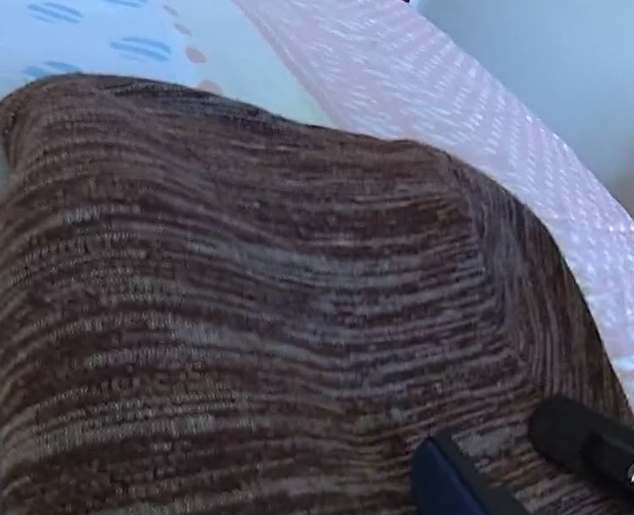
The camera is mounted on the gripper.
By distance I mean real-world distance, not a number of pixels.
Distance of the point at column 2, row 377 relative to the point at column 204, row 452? About 4 centimetres.
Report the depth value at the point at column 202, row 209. About 12 centimetres.
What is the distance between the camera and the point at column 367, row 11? About 52 centimetres.
